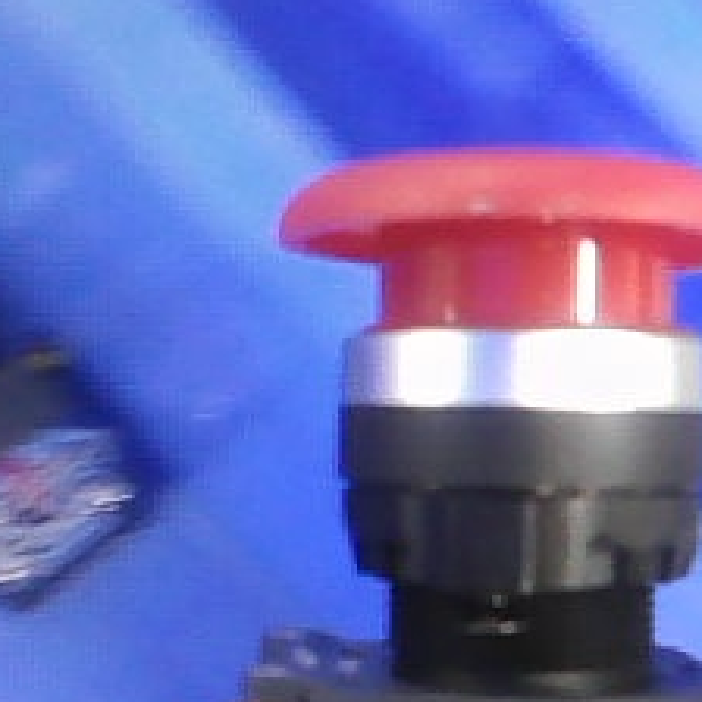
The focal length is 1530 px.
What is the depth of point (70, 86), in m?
0.185
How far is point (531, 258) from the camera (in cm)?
10.2
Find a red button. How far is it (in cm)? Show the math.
Position in the image: (493, 239)
Edges: (528, 148), (528, 327)
Apparent span = 327 - 148 = 179 px
Actual span ≈ 1.2 cm
Depth = focal length · actual span / apparent span = 1530 · 1.2 / 179 = 10.3 cm
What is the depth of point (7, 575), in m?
0.291
